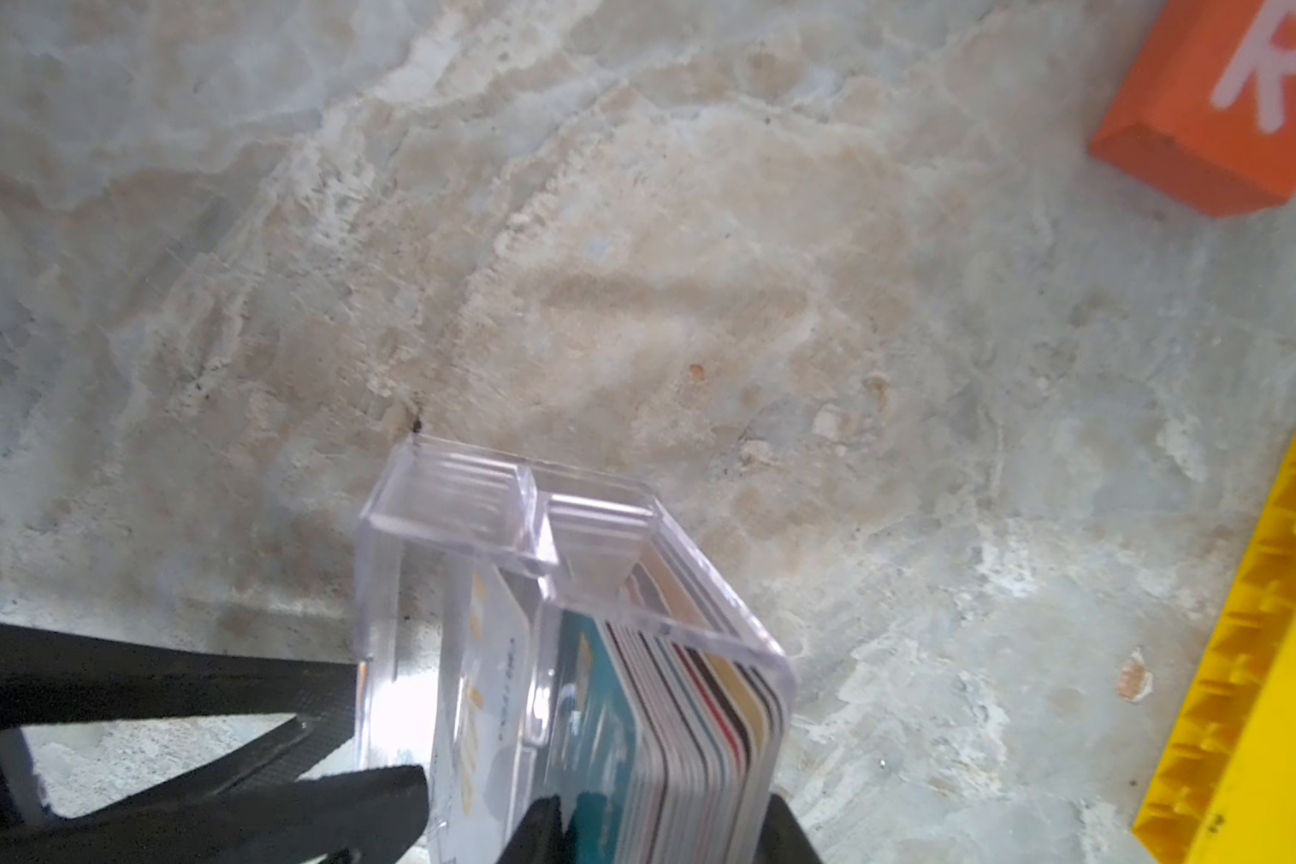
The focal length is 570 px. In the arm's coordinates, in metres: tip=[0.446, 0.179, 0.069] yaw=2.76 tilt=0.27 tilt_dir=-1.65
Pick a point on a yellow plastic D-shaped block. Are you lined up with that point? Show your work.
Yellow plastic D-shaped block: at (1285, 659)
Spot straight below the gripper: (648, 832)
Gap right in the image ≈ 0.126 m
Gap up in the image ≈ 0.016 m
Image right, in the arm's axes = (cos(yaw), sin(yaw)) = (cos(2.76), sin(2.76)) = (-0.928, 0.372)
Image up, in the arm's axes = (-sin(yaw), cos(yaw)) = (-0.372, -0.928)
Move = gap right × image right + gap up × image up = 0.126 × (-0.928, 0.372) + 0.016 × (-0.372, -0.928) = (-0.123, 0.032) m
Target = tip + move = (0.446, 0.179) + (-0.123, 0.032) = (0.323, 0.211) m
Distance to move = √((-0.123)² + 0.032²) = 0.127 m
Lined up (within 0.02 m)? 0.127 ≥ 0.02, so no
